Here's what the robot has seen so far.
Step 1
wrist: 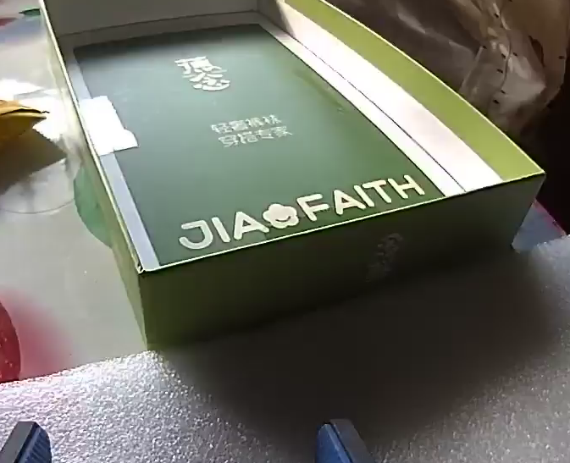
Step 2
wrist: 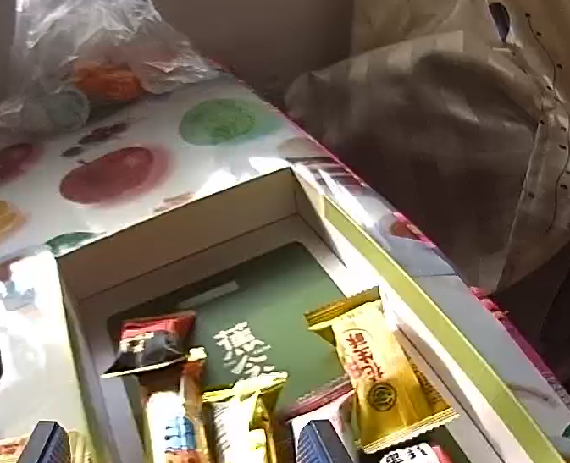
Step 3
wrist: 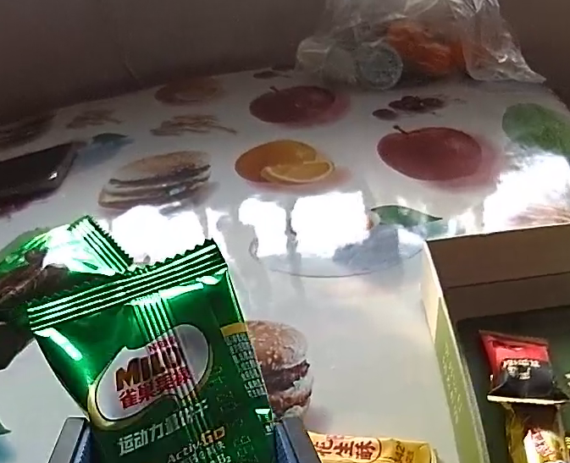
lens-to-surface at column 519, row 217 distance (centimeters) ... 31.8
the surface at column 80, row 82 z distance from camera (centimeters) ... 61.3
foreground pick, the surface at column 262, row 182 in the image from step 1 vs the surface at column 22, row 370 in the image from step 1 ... surface at column 22, row 370 in the image from step 1
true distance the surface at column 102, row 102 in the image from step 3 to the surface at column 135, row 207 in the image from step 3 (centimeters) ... 26.1
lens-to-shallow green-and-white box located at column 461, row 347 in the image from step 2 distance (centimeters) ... 19.3
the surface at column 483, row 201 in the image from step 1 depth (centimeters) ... 16.1
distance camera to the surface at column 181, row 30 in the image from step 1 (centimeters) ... 30.3
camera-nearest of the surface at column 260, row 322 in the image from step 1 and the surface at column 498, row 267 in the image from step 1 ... surface at column 260, row 322 in the image from step 1
